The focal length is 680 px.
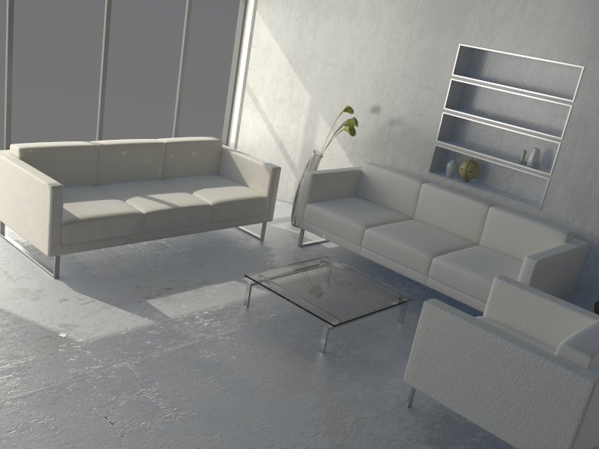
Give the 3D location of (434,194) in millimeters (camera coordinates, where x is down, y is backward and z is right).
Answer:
(-223, -5101, 999)

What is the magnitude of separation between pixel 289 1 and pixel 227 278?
9.63 ft

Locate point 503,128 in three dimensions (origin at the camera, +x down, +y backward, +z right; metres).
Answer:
(-0.68, -4.93, 1.45)

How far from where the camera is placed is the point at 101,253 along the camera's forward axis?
4505mm

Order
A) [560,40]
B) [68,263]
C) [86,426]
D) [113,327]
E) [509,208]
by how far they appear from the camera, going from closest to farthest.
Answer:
1. [86,426]
2. [113,327]
3. [68,263]
4. [560,40]
5. [509,208]

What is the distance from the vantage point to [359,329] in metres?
4.10

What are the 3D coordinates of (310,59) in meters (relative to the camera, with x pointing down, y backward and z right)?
(-1.46, -6.08, 0.10)

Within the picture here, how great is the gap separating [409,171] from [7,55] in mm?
3632

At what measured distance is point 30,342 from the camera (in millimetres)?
3306

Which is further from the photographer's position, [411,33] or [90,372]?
[411,33]

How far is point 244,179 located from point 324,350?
78.4 inches

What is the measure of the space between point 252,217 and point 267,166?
0.41m

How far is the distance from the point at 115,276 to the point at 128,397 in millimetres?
1324

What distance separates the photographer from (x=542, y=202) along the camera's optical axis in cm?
480

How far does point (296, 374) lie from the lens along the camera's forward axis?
347cm

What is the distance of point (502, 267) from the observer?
4.45 m

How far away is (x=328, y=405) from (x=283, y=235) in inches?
93.9

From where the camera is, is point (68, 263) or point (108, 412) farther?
point (68, 263)

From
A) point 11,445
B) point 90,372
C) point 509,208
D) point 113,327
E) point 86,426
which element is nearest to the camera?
point 11,445

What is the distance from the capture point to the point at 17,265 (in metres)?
4.12

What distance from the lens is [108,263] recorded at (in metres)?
4.38

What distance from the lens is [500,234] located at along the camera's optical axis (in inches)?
188

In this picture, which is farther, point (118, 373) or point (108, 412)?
point (118, 373)
